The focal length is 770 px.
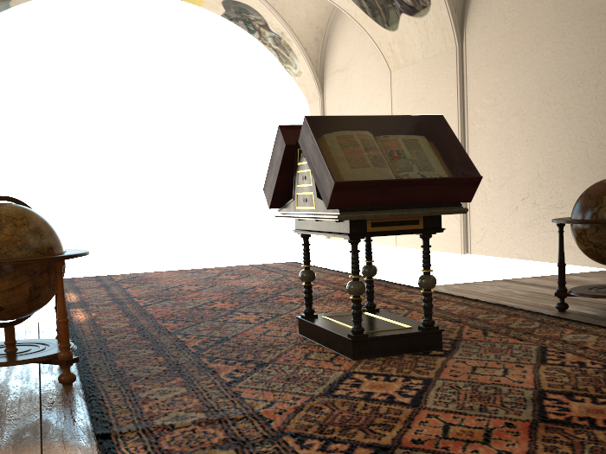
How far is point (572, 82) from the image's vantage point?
1249 cm

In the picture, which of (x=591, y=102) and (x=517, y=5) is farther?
(x=517, y=5)

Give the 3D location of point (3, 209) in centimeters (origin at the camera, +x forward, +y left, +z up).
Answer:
(571, 223, 13)

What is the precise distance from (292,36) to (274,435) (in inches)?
748

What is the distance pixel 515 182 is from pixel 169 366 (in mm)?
9587

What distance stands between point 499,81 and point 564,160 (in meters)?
2.41

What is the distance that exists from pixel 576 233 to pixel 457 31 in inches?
343

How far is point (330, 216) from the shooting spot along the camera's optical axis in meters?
5.90

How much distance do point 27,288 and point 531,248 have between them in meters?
10.1

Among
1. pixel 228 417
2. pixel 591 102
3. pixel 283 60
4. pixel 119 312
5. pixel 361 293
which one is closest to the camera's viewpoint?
pixel 228 417

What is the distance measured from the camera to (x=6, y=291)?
18.2 feet

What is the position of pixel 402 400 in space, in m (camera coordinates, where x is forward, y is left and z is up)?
(4.79, -0.62, -1.10)

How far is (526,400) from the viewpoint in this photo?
466 centimetres

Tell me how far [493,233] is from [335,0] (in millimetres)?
7295

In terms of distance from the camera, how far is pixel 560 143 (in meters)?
12.8

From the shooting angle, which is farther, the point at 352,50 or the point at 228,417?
the point at 352,50

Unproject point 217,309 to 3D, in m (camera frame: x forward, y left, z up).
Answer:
(9.20, 1.03, -0.99)

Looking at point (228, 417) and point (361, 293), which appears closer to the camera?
point (228, 417)

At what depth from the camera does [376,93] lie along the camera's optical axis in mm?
19550

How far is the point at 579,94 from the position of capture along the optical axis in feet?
40.5

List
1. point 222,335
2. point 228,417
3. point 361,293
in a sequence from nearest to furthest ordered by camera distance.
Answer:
point 228,417
point 361,293
point 222,335

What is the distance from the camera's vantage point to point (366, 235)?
6.00 m

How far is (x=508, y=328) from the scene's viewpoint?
23.3 feet
